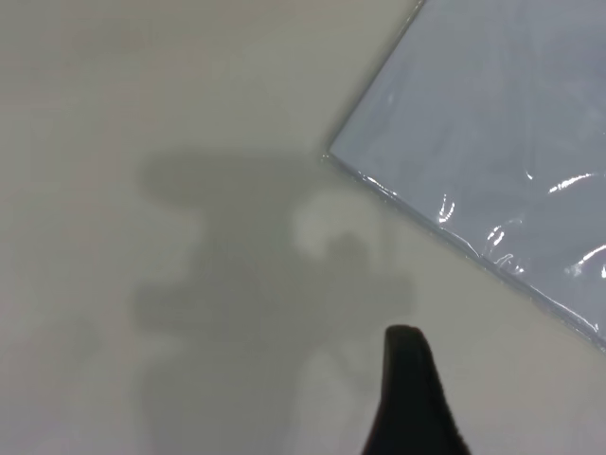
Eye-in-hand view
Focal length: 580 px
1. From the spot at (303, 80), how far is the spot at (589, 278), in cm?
21.5 cm or so.
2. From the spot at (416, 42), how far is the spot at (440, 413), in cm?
29.9 cm or so.
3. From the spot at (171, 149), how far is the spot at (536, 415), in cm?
27.7 cm or so.
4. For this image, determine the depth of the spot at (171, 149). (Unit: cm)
Estimated at 33.8 cm.
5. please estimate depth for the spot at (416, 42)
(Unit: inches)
Somewhere near 13.8 in.
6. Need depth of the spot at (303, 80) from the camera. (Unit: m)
It's about 0.345 m away.
